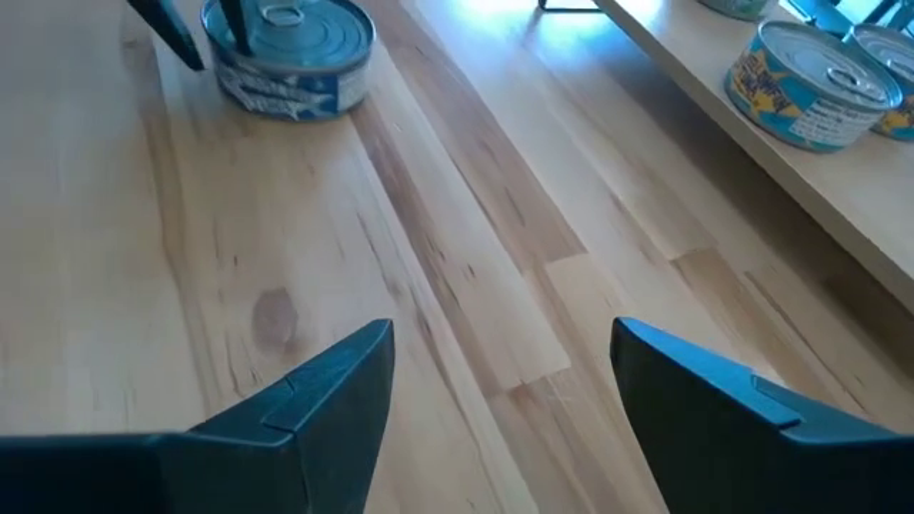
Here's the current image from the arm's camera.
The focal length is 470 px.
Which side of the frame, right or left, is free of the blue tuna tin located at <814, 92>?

Left

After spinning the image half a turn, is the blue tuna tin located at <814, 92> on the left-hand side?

Yes

